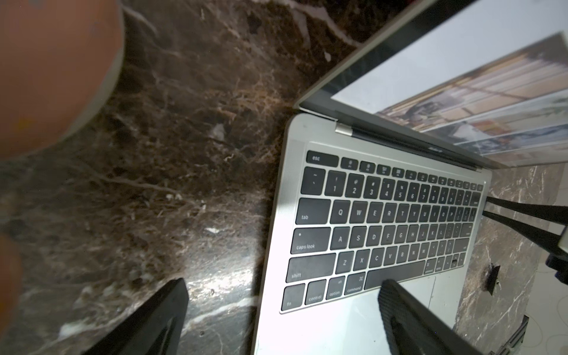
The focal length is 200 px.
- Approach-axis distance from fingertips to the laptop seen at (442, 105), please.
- 4.6 centimeters more.
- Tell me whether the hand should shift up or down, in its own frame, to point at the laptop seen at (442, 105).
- Shift up.
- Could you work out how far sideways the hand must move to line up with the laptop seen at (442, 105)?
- About 8.4 centimeters right.
